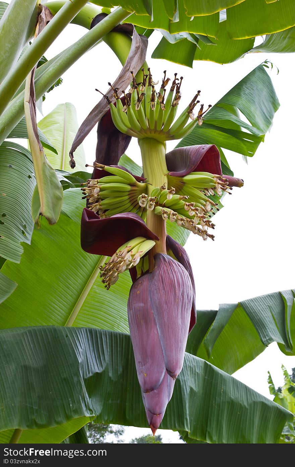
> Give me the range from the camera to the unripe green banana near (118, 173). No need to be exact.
From the lens, the unripe green banana near (118, 173) is about 103 centimetres away.
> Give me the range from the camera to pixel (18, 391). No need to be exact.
From the lens, pixel (18, 391) is about 115 centimetres away.
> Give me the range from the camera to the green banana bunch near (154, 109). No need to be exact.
From the lens, the green banana bunch near (154, 109) is about 108 centimetres away.
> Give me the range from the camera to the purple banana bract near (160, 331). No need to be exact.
From the lens, the purple banana bract near (160, 331) is about 87 centimetres away.
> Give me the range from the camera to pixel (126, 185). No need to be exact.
From the lens, pixel (126, 185) is about 104 centimetres away.
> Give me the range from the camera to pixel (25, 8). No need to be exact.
From the lens, pixel (25, 8) is about 109 centimetres away.
